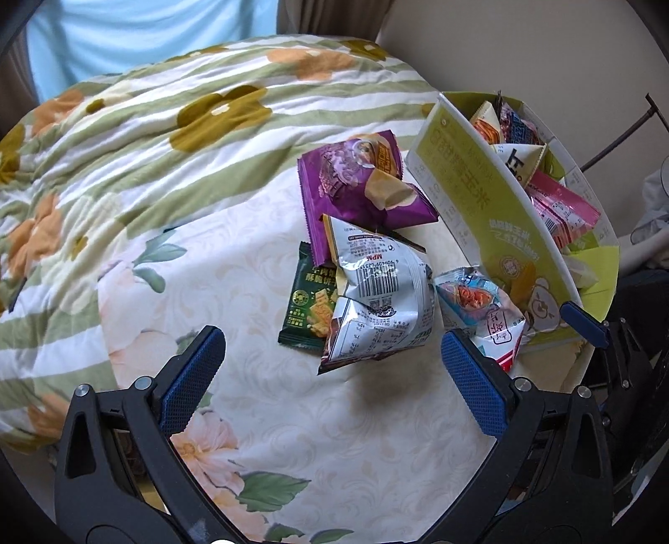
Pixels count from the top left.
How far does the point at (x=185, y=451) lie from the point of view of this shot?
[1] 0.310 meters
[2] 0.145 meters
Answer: [2]
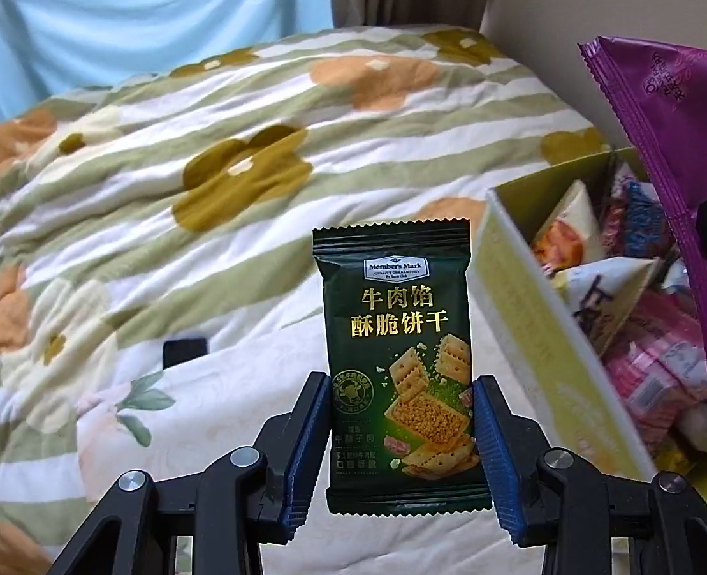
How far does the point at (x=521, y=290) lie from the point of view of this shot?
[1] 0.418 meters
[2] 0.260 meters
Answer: [2]
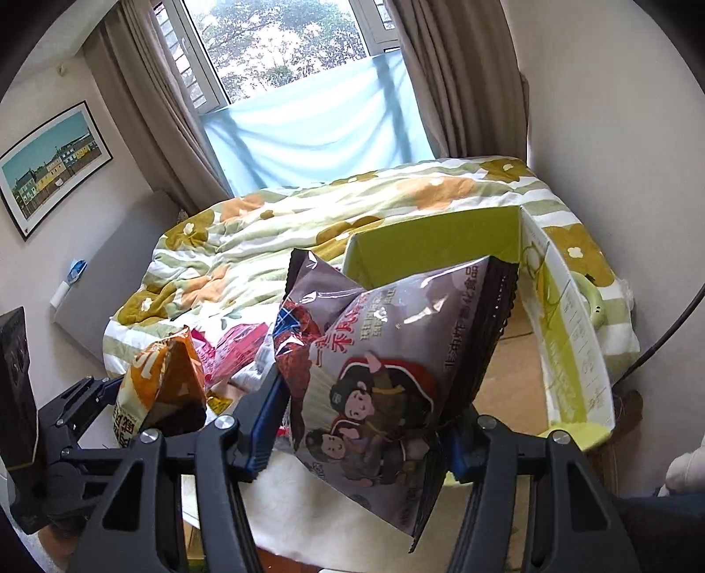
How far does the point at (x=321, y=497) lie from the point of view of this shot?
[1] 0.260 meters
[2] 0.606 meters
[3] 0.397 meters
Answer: [1]
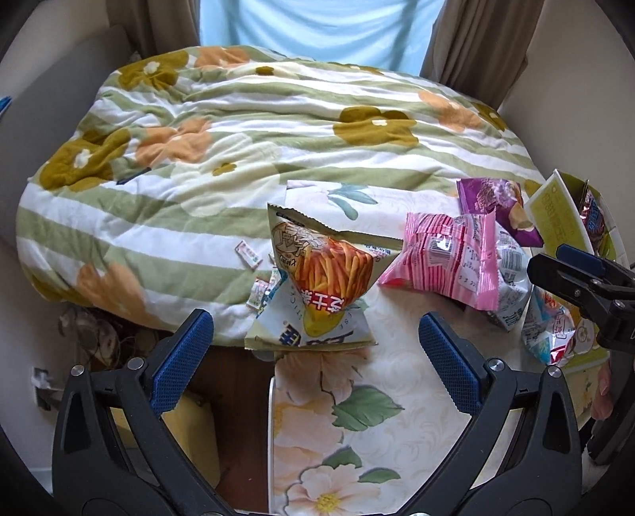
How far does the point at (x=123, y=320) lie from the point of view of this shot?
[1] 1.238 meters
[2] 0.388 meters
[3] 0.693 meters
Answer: [3]
